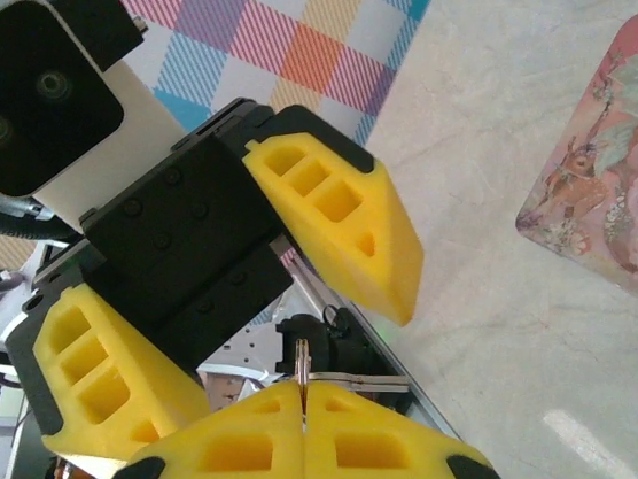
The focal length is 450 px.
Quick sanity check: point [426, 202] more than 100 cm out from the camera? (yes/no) no
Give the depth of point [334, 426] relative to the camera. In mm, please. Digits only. 73
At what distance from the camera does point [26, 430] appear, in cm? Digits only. 87.7
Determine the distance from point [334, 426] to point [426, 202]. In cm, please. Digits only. 55.8
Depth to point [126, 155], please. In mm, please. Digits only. 150
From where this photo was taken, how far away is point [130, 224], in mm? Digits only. 141
